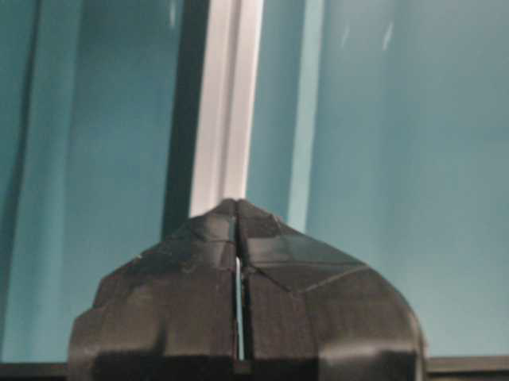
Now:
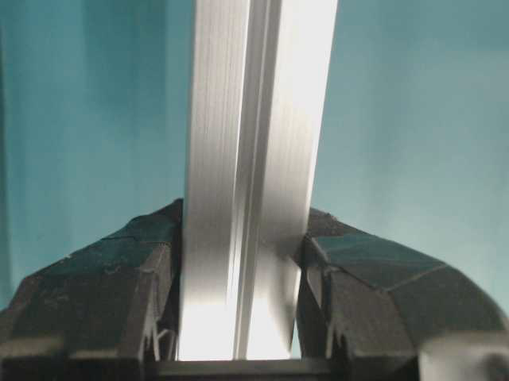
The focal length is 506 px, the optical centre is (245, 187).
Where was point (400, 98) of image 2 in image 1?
[413, 169]
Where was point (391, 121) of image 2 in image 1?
[407, 191]
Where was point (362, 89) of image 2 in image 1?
[376, 160]
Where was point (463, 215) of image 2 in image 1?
[488, 288]
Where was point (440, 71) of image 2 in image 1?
[448, 143]
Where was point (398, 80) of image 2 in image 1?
[410, 152]
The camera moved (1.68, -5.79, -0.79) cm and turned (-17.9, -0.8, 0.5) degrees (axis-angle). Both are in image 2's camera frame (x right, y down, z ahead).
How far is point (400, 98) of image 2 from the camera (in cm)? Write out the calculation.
Match in image 1: (413, 169)
Lens distortion: small
Corrected for the turn = (413, 169) rotated by (17.9, 0.8, -0.5) degrees = (431, 1)
Shift in y = 1 − 98 = -97 px
Pixels from centre = 1 − 187 = -186 px
Depth = (focal length × move down − pixels from centre × move ahead) / shift = (506 × (-5.79) − (-186) × (-0.79)) / (-97) = (-2929.74 − 146.94) / (-97) = -3076.68 / (-97) = 31.7 cm
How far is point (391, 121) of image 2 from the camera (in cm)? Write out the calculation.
Match in image 1: (407, 191)
Lens distortion: small
Corrected for the turn = (407, 191) rotated by (17.9, 0.8, -0.5) degrees = (422, 26)
Shift in y = 26 − 121 = -95 px
Pixels from centre = 26 − 187 = -161 px
Depth = (focal length × move down − pixels from centre × move ahead) / shift = (506 × (-5.79) − (-161) × (-0.79)) / (-95) = (-2929.74 − 127.19) / (-95) = -3056.93 / (-95) = 32.2 cm
